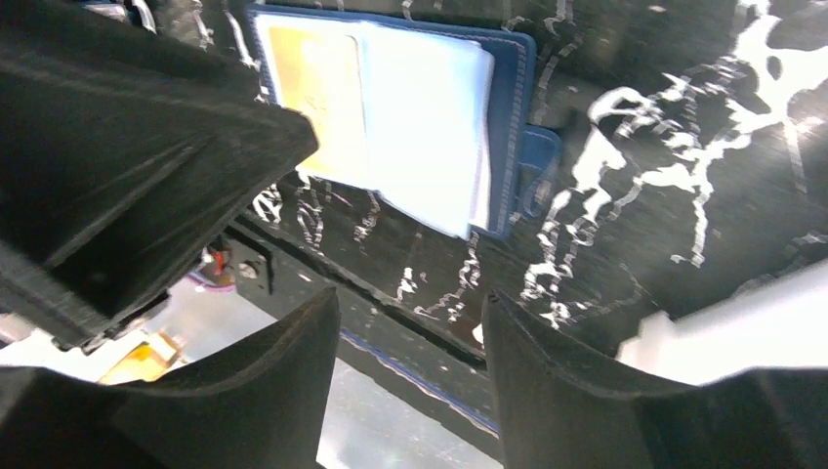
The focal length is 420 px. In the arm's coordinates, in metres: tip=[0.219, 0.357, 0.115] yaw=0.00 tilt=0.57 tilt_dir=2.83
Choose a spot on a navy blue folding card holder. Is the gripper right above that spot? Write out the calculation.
Navy blue folding card holder: pixel (524, 146)
Spot straight below the gripper: (499, 181)
Gap right in the picture ≈ 0.007 m
Gap up in the picture ≈ 0.016 m
Picture right, in the arm's axes = (cos(yaw), sin(yaw)) = (cos(0.00), sin(0.00)) = (1.000, 0.000)
Picture up, in the arm's axes = (-sin(yaw), cos(yaw)) = (0.000, 1.000)
Move = gap right × picture right + gap up × picture up = 0.007 × (1.000, 0.000) + 0.016 × (0.000, 1.000) = (0.007, 0.016) m
Target = tip + move = (0.219, 0.357) + (0.007, 0.016) = (0.226, 0.373) m
Length of the move = √(0.007² + 0.016²) = 0.017 m
Lined up (within 0.02 m)? 0.017 < 0.02, so yes
